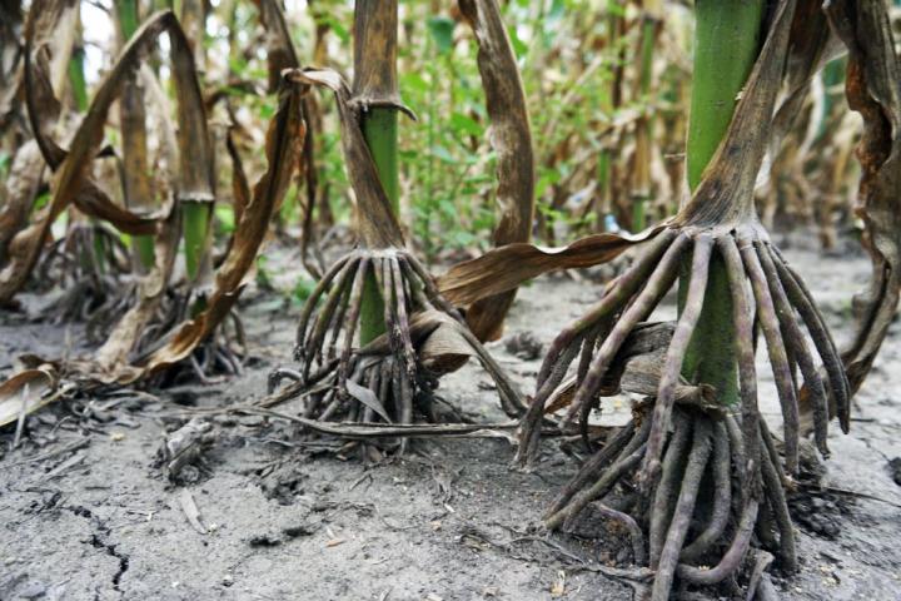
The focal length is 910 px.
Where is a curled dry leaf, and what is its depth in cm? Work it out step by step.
Pixel: (243, 237)
Edge pixels: (133, 380), (303, 92)
Span in the image = √((303 − 133)² + (380 − 92)²) = 334 px
Actual span ≈ 20.7 cm
Distance from the camera = focal length × actual span / span in the image = 910 × 20.7 / 334 = 56.4 cm
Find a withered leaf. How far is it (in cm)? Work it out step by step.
Pixel: (531, 264)
Edge pixels: (438, 287), (663, 224)
Span in the image = √((663 − 438)² + (287 − 224)²) = 234 px
Actual span ≈ 12.0 cm
Distance from the camera = focal length × actual span / span in the image = 910 × 12.0 / 234 = 46.7 cm
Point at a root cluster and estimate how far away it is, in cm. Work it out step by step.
Pixel: (391, 354)
Edge pixels: (300, 324), (513, 385)
Span in the image = √((513 − 300)² + (385 − 324)²) = 222 px
Actual span ≈ 11.7 cm
Distance from the camera = focal length × actual span / span in the image = 910 × 11.7 / 222 = 48.0 cm
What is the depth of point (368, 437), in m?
0.465
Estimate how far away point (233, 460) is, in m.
0.489
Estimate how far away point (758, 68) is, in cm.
37.7
